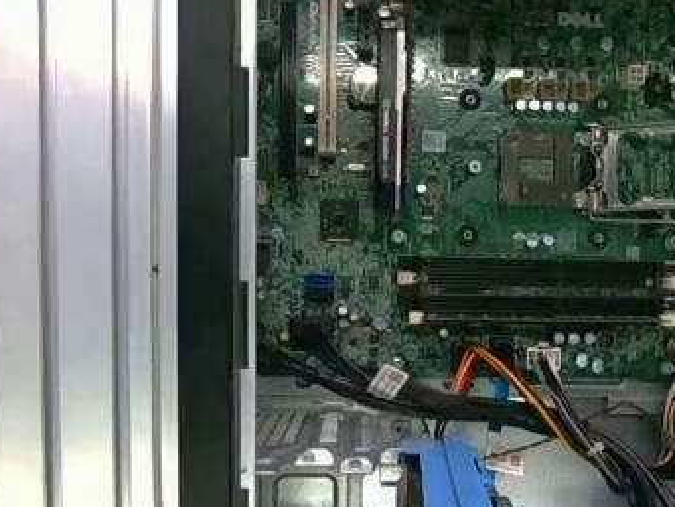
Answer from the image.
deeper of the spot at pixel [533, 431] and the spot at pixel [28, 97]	spot at pixel [28, 97]
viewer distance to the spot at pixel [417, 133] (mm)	440
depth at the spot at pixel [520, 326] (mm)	426
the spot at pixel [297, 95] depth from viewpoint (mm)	435
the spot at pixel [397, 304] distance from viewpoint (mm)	434
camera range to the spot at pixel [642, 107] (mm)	436
